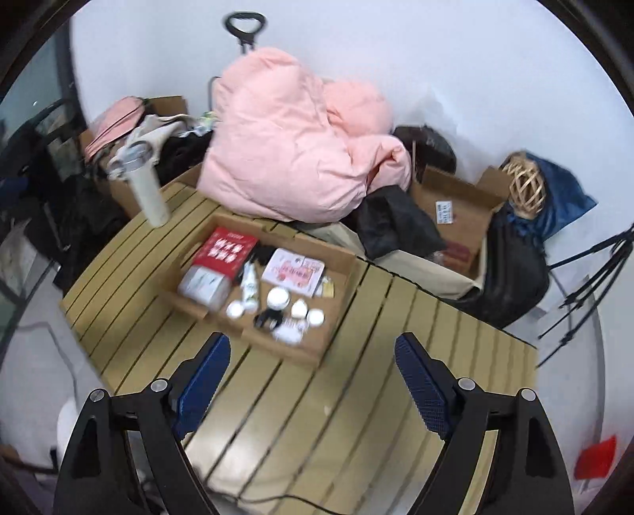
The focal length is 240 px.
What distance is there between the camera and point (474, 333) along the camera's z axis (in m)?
0.432

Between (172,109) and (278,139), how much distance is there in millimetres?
1117

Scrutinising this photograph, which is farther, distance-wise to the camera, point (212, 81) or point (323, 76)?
point (212, 81)

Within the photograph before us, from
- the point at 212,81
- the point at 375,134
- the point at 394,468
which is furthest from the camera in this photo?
the point at 212,81

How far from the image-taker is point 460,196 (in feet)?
1.601

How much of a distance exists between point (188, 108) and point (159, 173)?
694 mm

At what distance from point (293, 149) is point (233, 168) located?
0.137m

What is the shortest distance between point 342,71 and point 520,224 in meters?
0.791

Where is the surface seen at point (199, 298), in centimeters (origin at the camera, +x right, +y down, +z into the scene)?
(-20.1, 5.5, 39.6)

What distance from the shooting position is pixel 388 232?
50.1 centimetres

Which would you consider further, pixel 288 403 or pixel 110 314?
pixel 110 314

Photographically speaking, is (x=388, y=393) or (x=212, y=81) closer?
(x=388, y=393)

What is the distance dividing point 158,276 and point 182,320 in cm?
13.3

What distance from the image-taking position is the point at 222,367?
0.100 meters

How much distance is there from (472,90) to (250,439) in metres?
1.045

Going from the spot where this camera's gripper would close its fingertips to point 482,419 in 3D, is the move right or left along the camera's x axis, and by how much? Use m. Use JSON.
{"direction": "right", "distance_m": 0.051}

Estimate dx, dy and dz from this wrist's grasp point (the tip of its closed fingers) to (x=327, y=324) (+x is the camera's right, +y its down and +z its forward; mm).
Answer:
(25, 65, 299)

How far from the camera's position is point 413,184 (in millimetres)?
541

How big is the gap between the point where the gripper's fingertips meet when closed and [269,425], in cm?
29.7

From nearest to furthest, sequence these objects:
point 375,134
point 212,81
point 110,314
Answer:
point 110,314, point 375,134, point 212,81

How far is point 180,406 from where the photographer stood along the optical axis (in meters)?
0.063

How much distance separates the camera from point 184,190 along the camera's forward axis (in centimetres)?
63.6

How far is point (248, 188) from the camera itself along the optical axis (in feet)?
1.619

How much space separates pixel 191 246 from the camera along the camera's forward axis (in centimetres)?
44.7

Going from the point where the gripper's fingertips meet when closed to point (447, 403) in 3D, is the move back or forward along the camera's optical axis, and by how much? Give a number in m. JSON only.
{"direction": "back", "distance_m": 0.066}

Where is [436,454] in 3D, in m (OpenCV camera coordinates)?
(0.215, 0.328, 0.291)

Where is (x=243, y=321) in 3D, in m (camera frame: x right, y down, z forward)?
(-0.127, 0.097, 0.423)
